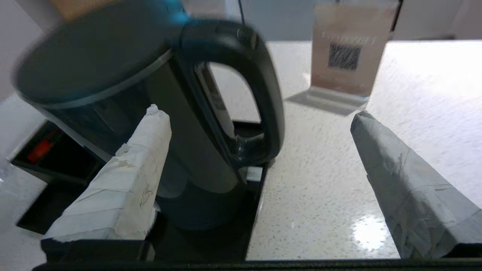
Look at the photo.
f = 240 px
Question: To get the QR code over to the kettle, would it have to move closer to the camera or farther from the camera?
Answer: closer

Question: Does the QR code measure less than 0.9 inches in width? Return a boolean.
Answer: false

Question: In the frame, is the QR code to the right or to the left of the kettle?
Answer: right

